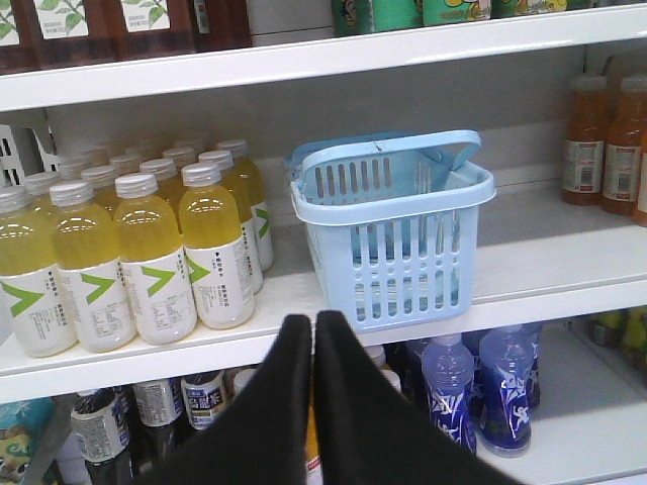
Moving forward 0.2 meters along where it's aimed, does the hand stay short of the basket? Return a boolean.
true

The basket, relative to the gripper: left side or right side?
Hmm, right.

